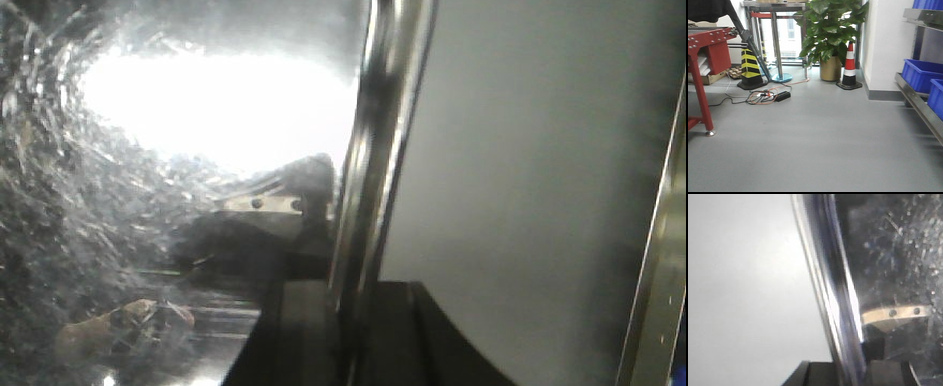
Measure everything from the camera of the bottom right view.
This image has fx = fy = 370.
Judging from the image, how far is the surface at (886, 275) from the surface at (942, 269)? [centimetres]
2.5cm.

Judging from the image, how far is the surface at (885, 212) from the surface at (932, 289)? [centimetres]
3.8cm.

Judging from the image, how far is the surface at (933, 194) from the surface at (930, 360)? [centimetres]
7.1cm.

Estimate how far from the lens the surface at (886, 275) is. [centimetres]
15.2cm.

